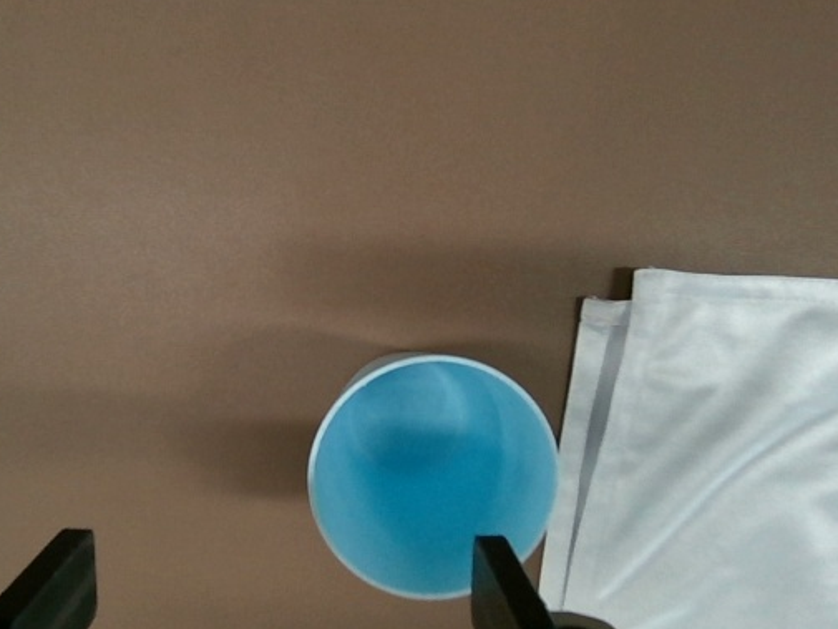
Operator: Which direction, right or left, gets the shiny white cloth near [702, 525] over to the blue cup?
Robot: Left
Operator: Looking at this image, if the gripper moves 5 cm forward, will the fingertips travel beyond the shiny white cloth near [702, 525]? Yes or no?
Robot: No
